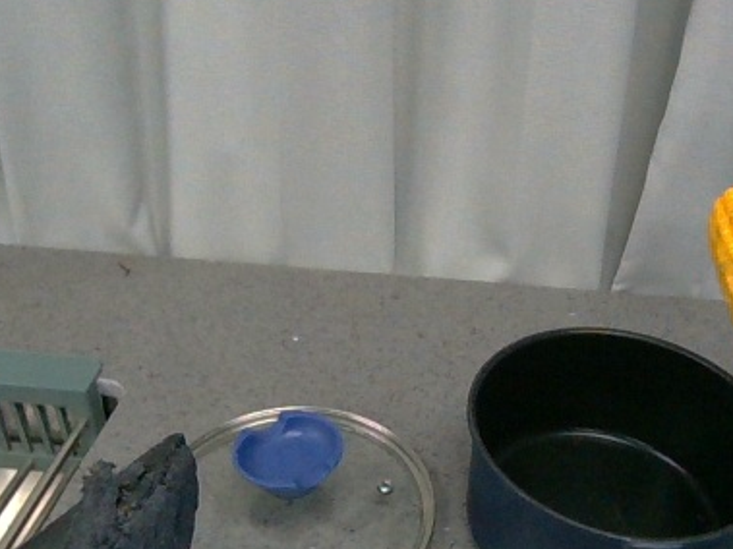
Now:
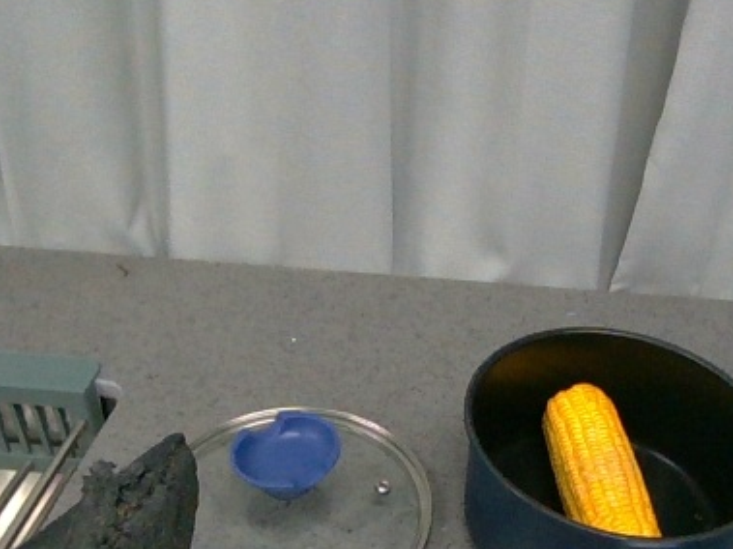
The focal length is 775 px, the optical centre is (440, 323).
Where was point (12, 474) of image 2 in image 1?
[13, 473]
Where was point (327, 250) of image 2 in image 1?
[329, 249]
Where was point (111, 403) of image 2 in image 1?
[112, 402]
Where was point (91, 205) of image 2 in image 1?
[93, 204]
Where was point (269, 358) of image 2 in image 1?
[271, 357]
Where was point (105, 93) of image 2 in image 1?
[107, 92]
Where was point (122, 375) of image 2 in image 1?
[124, 375]
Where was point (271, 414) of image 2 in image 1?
[273, 414]
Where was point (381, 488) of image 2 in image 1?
[384, 487]
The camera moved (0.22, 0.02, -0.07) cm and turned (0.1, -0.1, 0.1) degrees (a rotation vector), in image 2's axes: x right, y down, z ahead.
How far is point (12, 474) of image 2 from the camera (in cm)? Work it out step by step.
Same point in image 1: (13, 473)
Lens distortion: small
With the camera's turn undone = (13, 473) rotated by (-0.1, 0.1, -0.1) degrees = (15, 475)
Parallax in x = 15 − 12 = 3 px, too small to triangulate
Estimated depth ≈ 56.7 cm
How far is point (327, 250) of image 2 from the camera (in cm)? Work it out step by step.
Same point in image 1: (329, 249)
Lens distortion: small
With the camera's turn undone = (329, 249) rotated by (-0.1, 0.1, -0.1) degrees = (330, 251)
Parallax in x = 330 − 327 = 3 px, too small to triangulate
Estimated depth ≈ 69.9 cm
